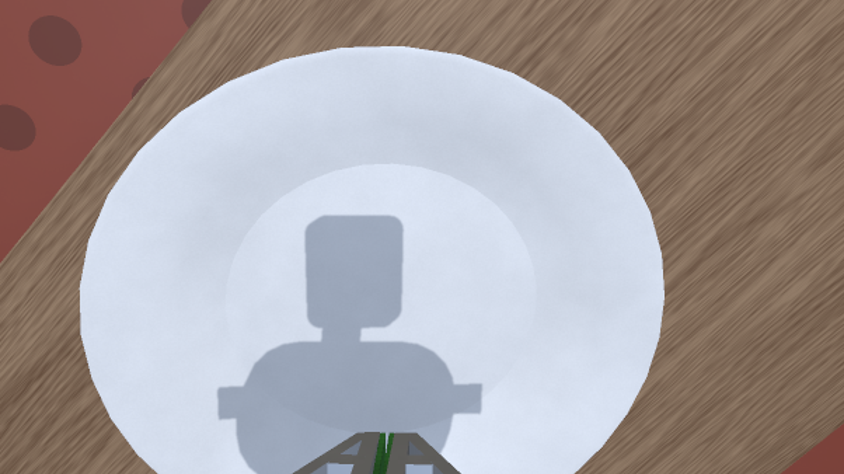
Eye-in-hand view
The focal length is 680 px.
Left or right: which way must the jaws travel to line up with the plate seen at (372,278)?

left

Would moving the gripper 300 mm in its pointing direction leave it still before the plate seen at (372,278)? Return a boolean.

False

What left-right shift would put the TCP in line with the spot at (435,337) (millimeters)? No need to be exact. Count right as positive.

7

